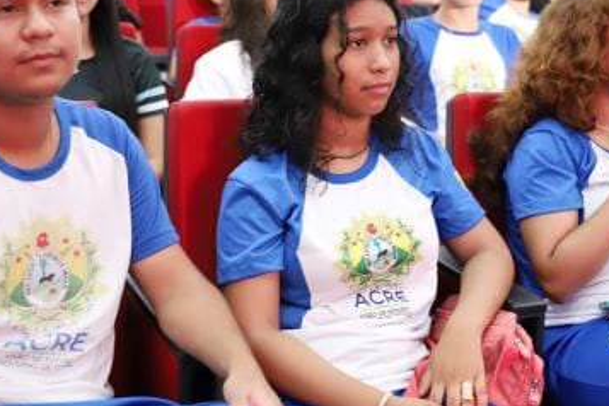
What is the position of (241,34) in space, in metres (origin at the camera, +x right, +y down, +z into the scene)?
(-0.18, -0.47, 2.90)

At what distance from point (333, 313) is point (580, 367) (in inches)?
17.2

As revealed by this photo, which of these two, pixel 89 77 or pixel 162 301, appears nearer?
pixel 162 301

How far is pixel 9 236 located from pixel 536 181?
35.3 inches

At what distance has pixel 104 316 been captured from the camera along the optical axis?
1445mm

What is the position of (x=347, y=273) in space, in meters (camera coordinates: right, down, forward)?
(0.07, 0.11, 1.59)

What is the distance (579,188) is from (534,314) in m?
0.27

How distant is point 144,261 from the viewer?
4.99ft

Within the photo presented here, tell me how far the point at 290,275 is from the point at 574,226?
52 centimetres

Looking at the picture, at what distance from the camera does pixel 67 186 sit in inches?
55.4

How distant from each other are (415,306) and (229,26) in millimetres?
1555

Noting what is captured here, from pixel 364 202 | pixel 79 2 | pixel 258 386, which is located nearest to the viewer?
pixel 258 386

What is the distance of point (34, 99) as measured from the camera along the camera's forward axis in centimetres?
134

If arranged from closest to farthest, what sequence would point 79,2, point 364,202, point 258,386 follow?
point 258,386, point 364,202, point 79,2

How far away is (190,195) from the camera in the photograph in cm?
177

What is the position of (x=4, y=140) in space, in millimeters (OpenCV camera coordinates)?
(-388, -81, 1368)

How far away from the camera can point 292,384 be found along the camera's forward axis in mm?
1503

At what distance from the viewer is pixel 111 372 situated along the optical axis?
1.68 m

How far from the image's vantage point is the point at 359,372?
61.8 inches

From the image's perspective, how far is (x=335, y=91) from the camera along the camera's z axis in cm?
166

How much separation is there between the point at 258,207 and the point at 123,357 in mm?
350

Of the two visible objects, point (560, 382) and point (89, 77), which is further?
point (89, 77)

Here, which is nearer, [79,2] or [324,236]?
[324,236]
